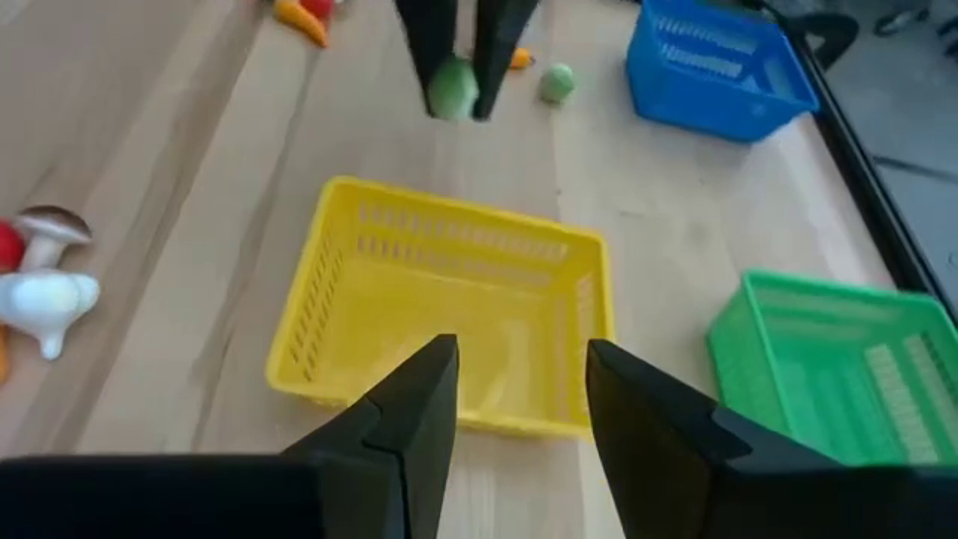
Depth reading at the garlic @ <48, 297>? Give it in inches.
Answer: 8.1
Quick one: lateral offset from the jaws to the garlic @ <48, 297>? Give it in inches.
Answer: 7.7 to the left
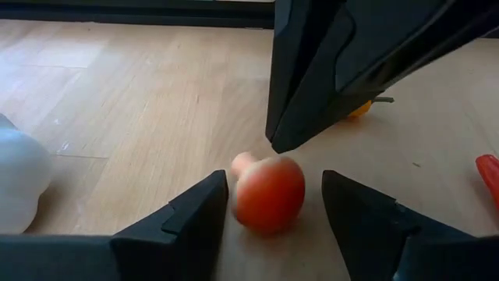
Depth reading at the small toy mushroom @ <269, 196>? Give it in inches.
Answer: 3.3
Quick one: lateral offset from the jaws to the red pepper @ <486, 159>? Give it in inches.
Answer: 3.6 to the right
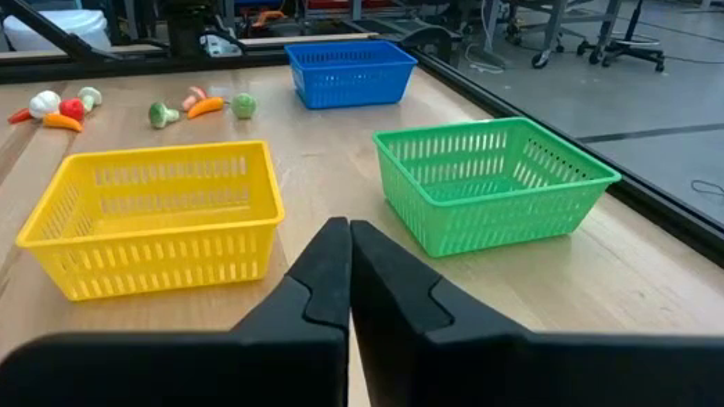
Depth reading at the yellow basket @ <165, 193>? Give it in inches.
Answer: 14.1
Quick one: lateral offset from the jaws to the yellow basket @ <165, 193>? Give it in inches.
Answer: 4.9 to the left
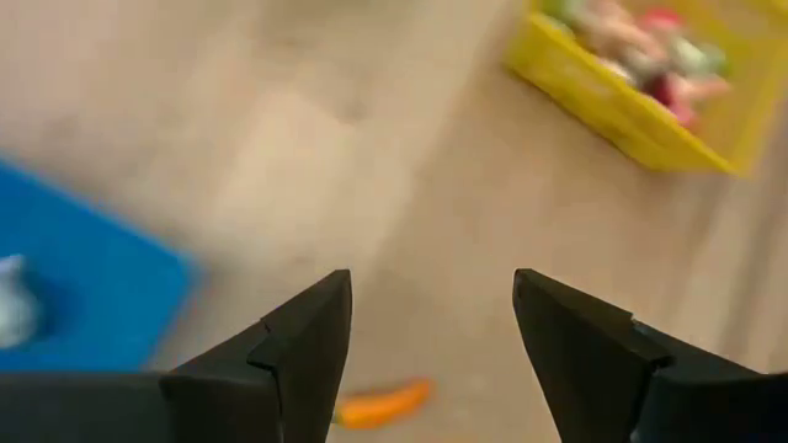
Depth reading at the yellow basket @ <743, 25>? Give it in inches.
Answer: 9.7
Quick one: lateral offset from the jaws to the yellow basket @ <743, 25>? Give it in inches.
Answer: 8.1 to the right
